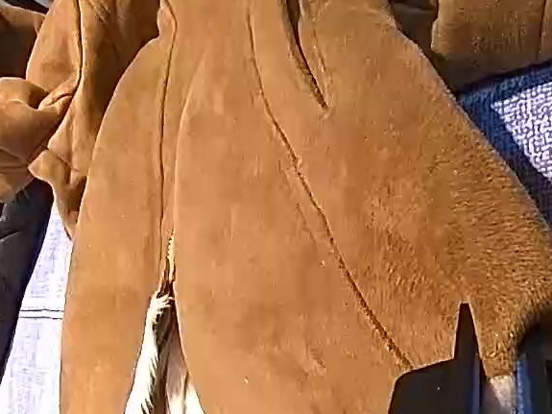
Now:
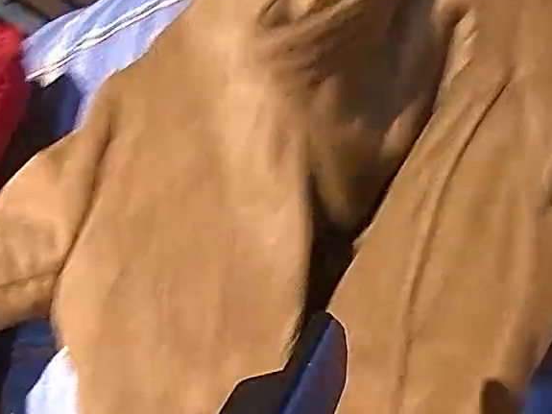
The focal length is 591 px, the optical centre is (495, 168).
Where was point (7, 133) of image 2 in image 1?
hidden
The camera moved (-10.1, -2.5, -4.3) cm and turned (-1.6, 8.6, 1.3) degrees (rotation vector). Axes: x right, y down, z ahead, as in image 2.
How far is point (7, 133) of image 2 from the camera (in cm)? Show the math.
Match in image 1: hidden, so can't triangulate
Estimated depth ≈ 43.5 cm
